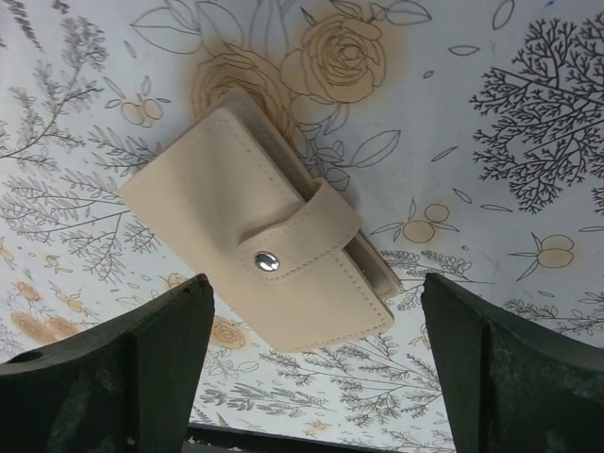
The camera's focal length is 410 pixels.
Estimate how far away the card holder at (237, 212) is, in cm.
15.8
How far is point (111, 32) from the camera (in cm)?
14.0
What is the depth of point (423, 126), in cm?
12.8
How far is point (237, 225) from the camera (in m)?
0.151
